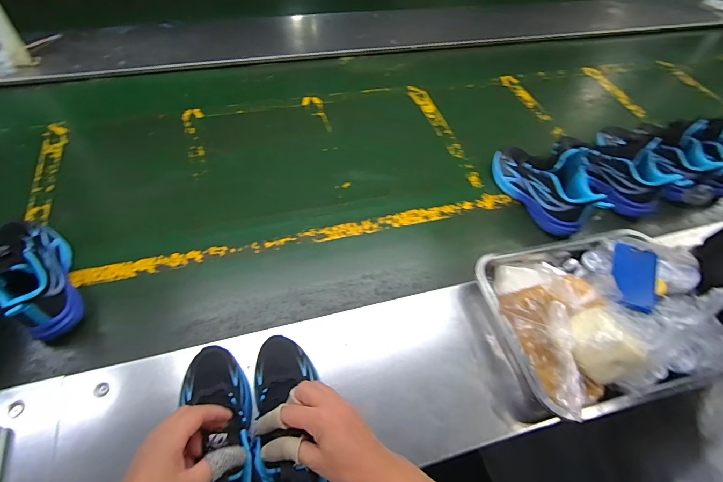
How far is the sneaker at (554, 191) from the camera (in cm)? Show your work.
Edges: (493, 157), (605, 197)
Physical size across the view ≈ 24.6 cm
Size in the image = √((605 − 493)² + (197 − 157)²) = 119 px
Focal length ≈ 360 px
Depth = focal length × physical size / size in the image = 360 × 24.6 / 119 = 74.4 cm
